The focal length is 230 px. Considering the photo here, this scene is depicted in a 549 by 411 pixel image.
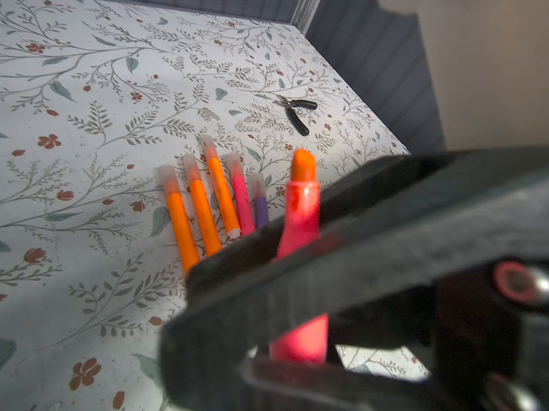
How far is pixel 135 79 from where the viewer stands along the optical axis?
0.33 m

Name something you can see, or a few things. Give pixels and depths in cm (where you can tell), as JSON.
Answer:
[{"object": "tabletop", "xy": [71, 178], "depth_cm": 23.5}, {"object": "red-pink pen", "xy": [301, 210]}]

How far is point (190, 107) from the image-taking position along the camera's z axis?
0.34 meters

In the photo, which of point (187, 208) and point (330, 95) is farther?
point (330, 95)

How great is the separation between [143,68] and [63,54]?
82 mm

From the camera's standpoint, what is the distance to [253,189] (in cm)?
29.8

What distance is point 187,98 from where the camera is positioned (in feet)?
1.13

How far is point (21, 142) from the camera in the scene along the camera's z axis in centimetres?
23.5

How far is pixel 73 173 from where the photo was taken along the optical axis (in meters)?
0.24

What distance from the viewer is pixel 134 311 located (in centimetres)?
20.1

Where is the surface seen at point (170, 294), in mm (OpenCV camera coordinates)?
(-92, 74, 216)

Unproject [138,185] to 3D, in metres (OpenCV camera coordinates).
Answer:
(-0.140, -0.020, 0.255)

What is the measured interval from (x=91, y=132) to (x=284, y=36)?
507 mm

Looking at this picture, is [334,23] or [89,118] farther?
[334,23]

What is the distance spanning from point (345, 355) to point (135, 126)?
0.34 m

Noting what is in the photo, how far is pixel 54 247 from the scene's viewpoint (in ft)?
0.67

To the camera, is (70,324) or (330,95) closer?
(70,324)

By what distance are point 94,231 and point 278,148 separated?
0.25m
